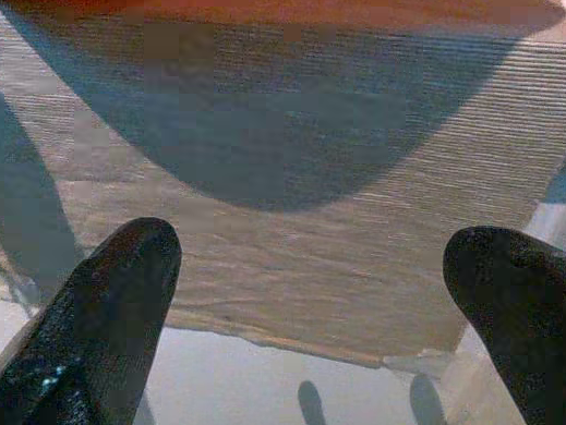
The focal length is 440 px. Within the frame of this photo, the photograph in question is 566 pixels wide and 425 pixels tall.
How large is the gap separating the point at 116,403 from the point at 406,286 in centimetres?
16.2

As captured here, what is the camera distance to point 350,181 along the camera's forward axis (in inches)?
6.79

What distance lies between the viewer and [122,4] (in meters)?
0.146

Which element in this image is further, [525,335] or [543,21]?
[543,21]

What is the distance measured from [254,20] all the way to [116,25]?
5.0cm

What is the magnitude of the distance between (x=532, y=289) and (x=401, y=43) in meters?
0.091

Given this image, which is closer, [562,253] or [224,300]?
[562,253]

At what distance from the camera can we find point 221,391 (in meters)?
0.335

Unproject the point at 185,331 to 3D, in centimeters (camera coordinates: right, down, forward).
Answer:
(-6.3, 7.8, 28.8)

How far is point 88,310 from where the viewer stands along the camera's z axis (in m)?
0.065

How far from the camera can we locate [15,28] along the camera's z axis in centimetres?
15.9

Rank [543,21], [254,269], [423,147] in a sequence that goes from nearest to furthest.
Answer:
1. [543,21]
2. [423,147]
3. [254,269]

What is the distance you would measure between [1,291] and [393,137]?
28.6 cm

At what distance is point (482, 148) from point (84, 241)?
0.665 ft

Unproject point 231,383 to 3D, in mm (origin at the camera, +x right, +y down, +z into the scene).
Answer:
(-37, 125, 321)

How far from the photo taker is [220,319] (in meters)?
0.266

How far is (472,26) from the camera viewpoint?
0.132 m

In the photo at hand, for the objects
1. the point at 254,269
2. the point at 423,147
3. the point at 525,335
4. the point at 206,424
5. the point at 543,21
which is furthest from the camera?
the point at 206,424

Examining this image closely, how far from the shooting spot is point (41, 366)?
5.7 centimetres

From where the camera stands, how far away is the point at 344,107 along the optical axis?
5.99 inches

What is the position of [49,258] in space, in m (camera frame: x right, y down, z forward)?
(-0.138, 0.027, 0.259)

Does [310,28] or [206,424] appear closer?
[310,28]

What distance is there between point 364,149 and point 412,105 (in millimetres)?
24
